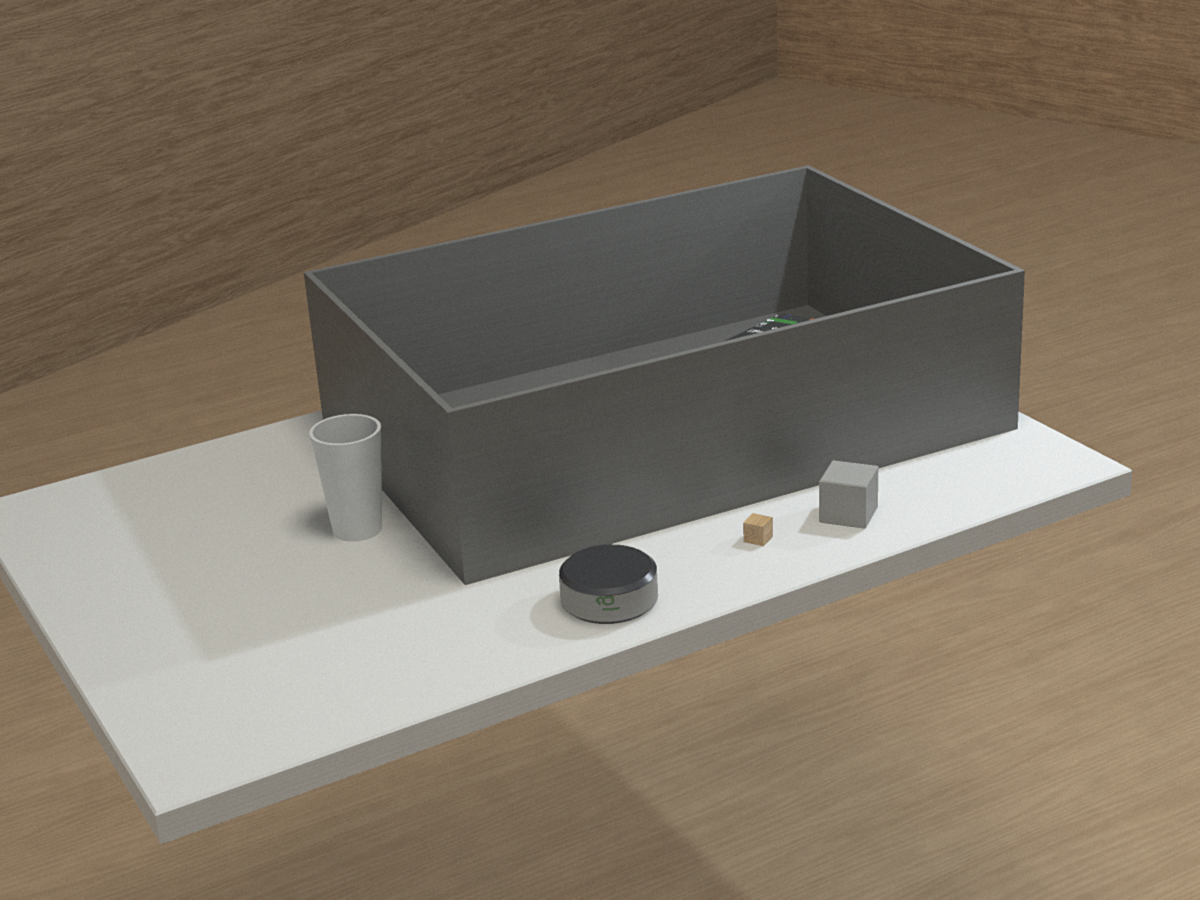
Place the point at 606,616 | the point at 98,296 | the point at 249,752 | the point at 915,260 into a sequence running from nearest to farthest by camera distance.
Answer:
the point at 249,752
the point at 606,616
the point at 915,260
the point at 98,296

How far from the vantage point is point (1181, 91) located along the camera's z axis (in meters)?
5.311

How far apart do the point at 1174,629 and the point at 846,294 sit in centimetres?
123.7

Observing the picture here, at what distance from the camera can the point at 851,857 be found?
2.640 metres

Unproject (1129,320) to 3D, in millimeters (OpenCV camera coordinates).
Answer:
(1169, -286, 4258)

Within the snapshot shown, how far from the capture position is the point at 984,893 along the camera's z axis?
2.557 metres

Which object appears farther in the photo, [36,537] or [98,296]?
[98,296]

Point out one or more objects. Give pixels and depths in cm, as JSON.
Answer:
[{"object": "cup", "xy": [350, 474], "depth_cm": 176.3}]

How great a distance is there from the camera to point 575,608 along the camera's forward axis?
5.396 ft

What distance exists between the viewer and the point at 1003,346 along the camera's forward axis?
1.887 m

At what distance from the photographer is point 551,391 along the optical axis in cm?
167.9

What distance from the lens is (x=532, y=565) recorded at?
5.707ft

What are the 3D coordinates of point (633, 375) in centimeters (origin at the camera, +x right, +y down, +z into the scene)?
(3.0, -6.6, 171.0)

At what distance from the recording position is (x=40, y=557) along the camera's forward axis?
5.930 feet

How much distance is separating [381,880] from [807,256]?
1.066 meters

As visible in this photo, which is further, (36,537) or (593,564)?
(36,537)

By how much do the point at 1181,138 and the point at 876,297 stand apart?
140.79 inches

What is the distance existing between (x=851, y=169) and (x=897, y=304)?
3.583 m
